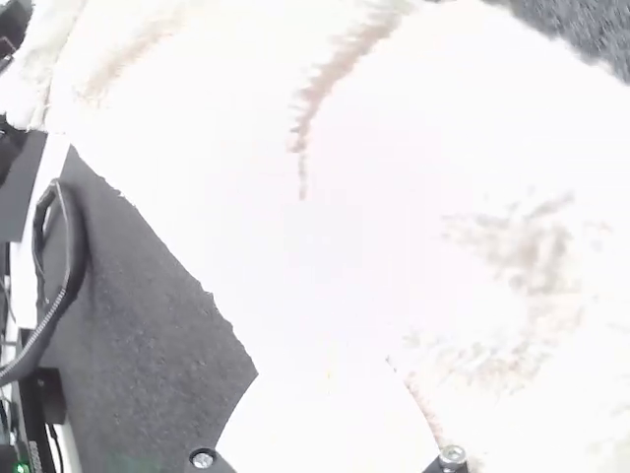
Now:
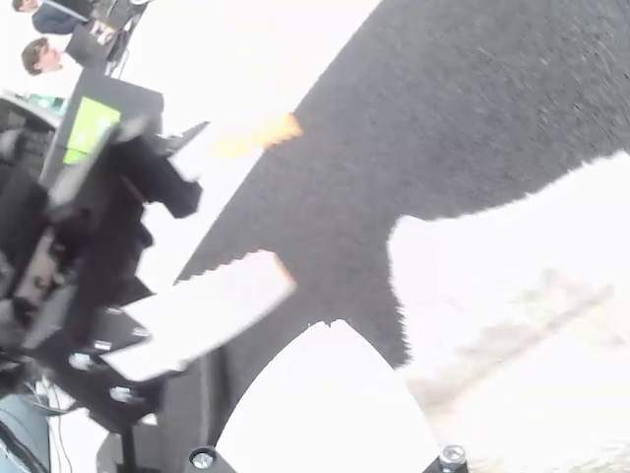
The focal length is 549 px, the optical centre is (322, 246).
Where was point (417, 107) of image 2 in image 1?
out of view
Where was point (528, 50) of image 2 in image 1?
out of view
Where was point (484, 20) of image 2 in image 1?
out of view
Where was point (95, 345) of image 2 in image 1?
out of view
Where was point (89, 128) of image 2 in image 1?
out of view
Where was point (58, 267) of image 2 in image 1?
out of view
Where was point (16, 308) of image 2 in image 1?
out of view
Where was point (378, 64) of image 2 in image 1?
out of view
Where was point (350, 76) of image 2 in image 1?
out of view
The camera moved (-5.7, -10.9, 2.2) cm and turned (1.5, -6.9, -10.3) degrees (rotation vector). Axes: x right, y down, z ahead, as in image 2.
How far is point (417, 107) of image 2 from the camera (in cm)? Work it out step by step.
Same point in image 1: out of view, so can't triangulate
Depth ≈ 25.5 cm
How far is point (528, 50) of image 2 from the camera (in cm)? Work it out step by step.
Same point in image 1: out of view, so can't triangulate
Depth ≈ 20.2 cm
